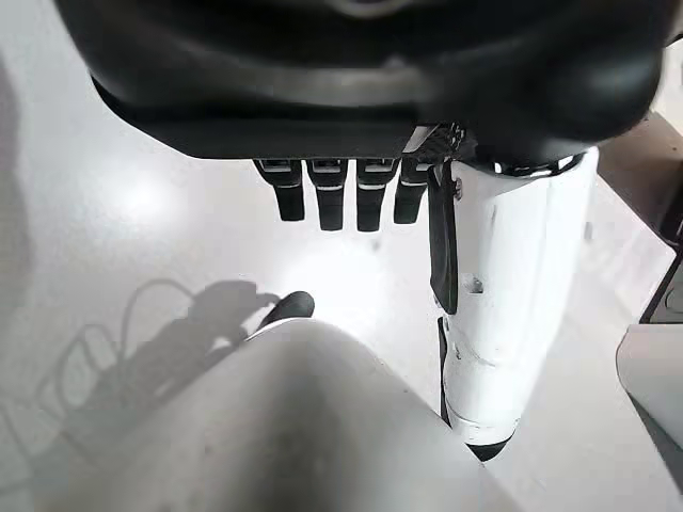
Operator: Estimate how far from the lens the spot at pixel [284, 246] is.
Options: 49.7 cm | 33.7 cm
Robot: 49.7 cm
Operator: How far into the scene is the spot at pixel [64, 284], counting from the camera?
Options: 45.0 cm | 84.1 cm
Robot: 45.0 cm
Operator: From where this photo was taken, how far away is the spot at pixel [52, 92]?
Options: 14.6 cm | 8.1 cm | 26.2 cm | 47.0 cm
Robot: 47.0 cm
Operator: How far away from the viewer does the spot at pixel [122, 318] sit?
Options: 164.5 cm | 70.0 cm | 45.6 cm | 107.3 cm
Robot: 45.6 cm
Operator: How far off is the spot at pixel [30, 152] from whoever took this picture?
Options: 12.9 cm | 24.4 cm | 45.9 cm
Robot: 45.9 cm
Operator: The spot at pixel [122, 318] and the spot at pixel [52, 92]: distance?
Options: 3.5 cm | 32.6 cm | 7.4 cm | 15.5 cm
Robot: 32.6 cm
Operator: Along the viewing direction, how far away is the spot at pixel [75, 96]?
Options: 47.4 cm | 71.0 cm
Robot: 47.4 cm
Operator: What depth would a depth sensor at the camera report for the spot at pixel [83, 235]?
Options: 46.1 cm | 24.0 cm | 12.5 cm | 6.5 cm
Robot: 46.1 cm
